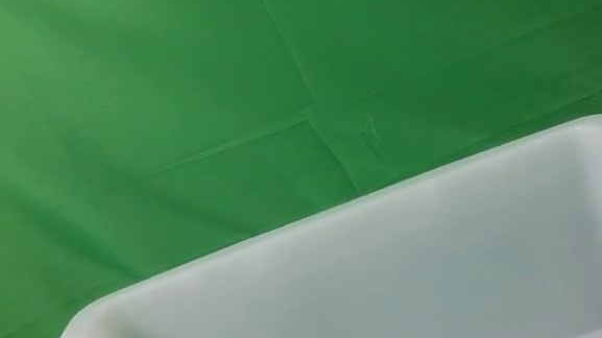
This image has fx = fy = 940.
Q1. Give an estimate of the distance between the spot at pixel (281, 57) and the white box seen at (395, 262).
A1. 16.9 cm

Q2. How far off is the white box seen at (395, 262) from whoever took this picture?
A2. 66.2 cm

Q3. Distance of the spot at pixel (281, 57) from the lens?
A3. 68.4 cm

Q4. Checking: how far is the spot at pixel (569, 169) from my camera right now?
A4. 64.5 cm

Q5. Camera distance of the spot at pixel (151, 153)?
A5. 69.9 cm

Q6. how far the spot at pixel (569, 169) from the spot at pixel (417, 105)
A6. 12.0 cm

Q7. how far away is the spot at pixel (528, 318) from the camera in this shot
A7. 67.0 cm

